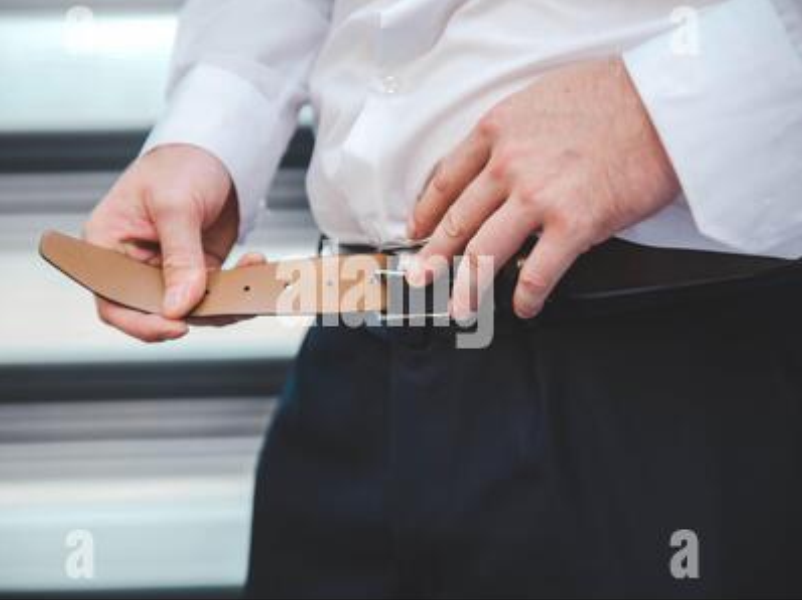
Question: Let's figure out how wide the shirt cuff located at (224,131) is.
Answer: 3.6 in

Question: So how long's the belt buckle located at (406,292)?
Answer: 1.8 in

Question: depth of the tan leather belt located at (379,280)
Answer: 29.6 in

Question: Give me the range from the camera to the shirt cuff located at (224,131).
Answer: 35.0 in

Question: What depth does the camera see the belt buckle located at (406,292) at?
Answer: 29.8 in

